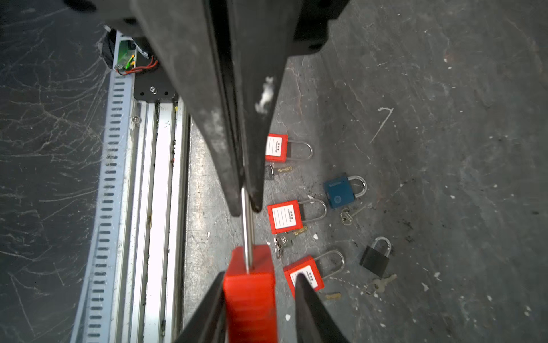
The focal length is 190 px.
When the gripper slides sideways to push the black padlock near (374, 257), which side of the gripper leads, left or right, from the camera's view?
Right

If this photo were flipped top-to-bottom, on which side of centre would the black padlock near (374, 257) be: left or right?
Right

